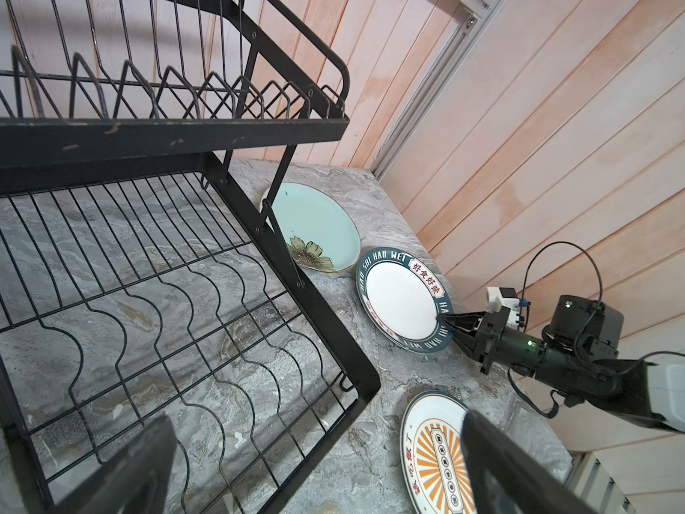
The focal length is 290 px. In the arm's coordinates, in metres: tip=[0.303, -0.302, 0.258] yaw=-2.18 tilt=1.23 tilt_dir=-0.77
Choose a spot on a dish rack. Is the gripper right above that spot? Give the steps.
Dish rack: pixel (138, 302)
Going straight down, the gripper lands at: (203, 504)
Error right in the picture: about -0.114 m
Error up in the picture: about 0.169 m
Picture right, in the arm's axes = (cos(yaw), sin(yaw)) = (cos(-2.18), sin(-2.18)) = (-0.572, -0.820)
Picture up, in the arm's axes = (-sin(yaw), cos(yaw)) = (0.820, -0.572)
Move = error right * picture right + error up * picture up = -0.114 * (-0.572, -0.820) + 0.169 * (0.820, -0.572) = (0.204, -0.003) m
Target = tip + move = (0.303, -0.302) + (0.204, -0.003) = (0.507, -0.305) m
Length of the move = sqrt(0.204^2 + (-0.003)^2) = 0.204 m
Lined up (within 0.02 m)? 0.204 >= 0.02, so no
